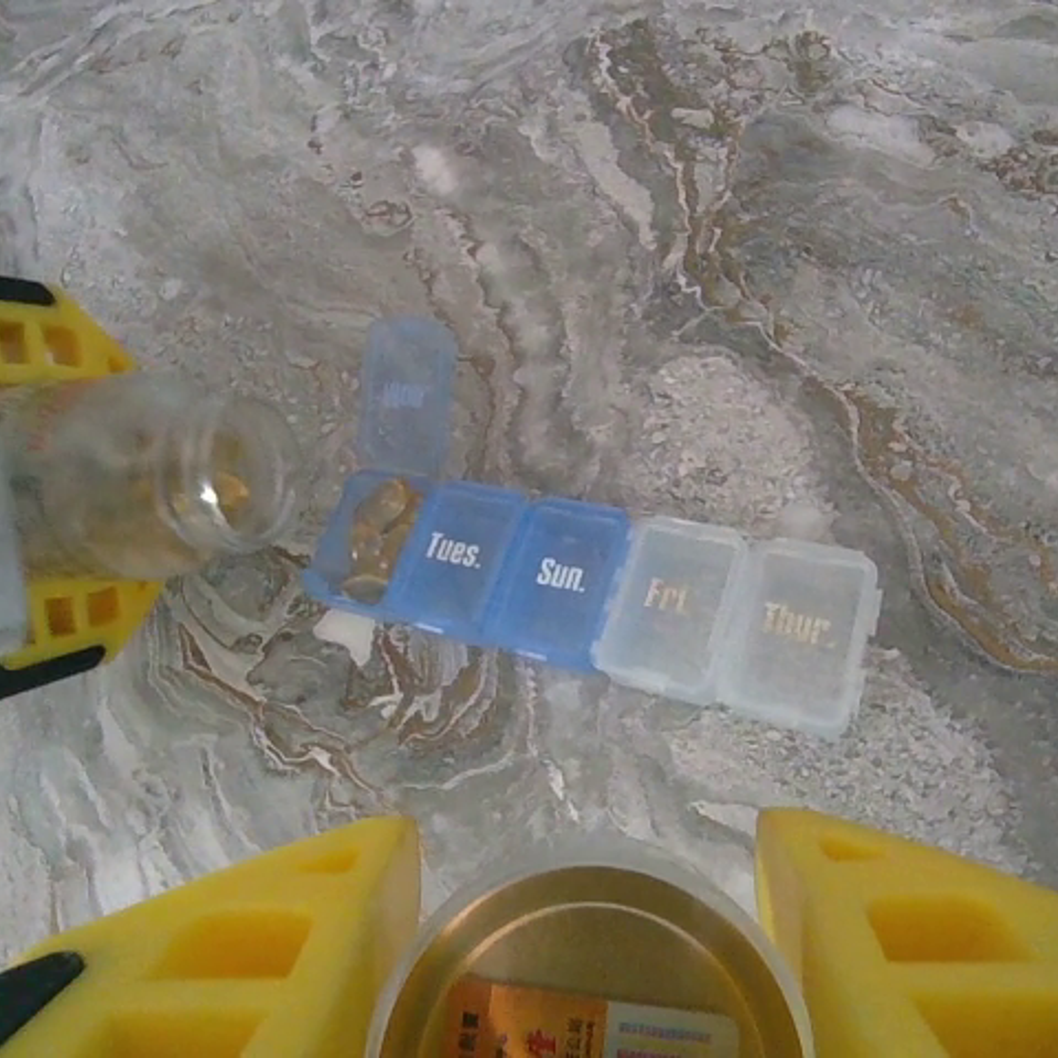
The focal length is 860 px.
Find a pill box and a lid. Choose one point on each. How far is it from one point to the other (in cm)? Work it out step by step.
Pill box: pixel (702, 616), depth ≈ 21.5 cm
Lid: pixel (569, 549), depth ≈ 21.4 cm
Difference in the image plane ≈ 3.7 cm
Depth difference = 21.5 - 21.4 = 0.1 cm
Straight-line distance = √(difference in the image plane² + depth difference²) = √(3.7² + 0.1²) = 3.7 cm
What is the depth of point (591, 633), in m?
0.209
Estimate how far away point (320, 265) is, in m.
0.316
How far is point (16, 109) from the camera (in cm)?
43.7
